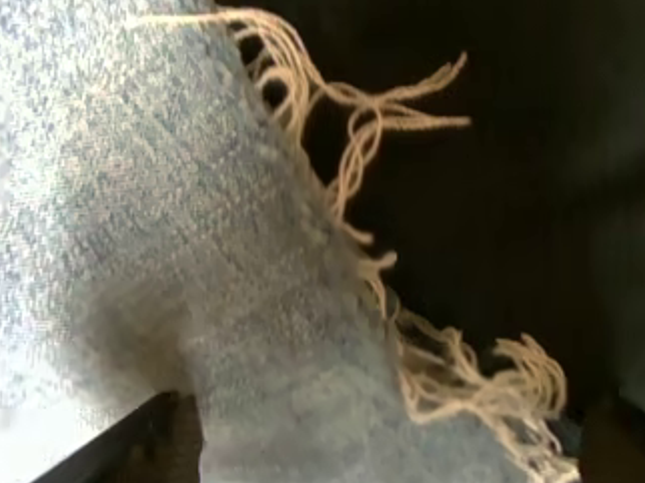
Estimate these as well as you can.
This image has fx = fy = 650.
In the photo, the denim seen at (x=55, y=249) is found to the left of the gripper.
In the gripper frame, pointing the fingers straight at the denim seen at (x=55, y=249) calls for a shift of 4.9 centimetres to the left and 2.4 centimetres up.
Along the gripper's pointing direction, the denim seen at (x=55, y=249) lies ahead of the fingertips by 1.0 centimetres.
